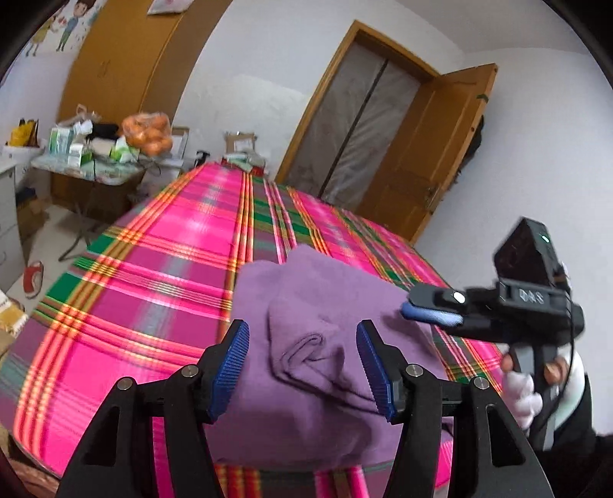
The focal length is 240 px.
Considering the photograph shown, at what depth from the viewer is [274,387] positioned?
0.140 metres

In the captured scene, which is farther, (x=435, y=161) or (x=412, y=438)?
(x=435, y=161)

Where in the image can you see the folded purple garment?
[326, 345]

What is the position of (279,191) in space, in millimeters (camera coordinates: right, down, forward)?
(-73, -199, 633)

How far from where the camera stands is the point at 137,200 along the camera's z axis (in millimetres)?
1189

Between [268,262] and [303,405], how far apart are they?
158 mm

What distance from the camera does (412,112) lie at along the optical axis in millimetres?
1628

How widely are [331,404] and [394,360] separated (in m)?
0.086

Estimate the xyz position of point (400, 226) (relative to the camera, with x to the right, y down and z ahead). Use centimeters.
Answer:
(60.4, -23.4, 139.8)

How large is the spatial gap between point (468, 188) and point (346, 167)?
1149 mm

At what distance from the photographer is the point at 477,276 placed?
1005mm

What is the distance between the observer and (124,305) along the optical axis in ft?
0.515

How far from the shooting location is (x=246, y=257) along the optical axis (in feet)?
0.987

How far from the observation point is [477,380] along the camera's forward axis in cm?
6.0

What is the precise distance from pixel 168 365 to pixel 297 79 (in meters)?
1.880

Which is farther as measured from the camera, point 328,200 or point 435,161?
point 328,200

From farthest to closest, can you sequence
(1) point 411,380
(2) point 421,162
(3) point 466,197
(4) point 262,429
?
(2) point 421,162, (3) point 466,197, (4) point 262,429, (1) point 411,380

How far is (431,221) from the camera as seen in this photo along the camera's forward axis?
1460mm
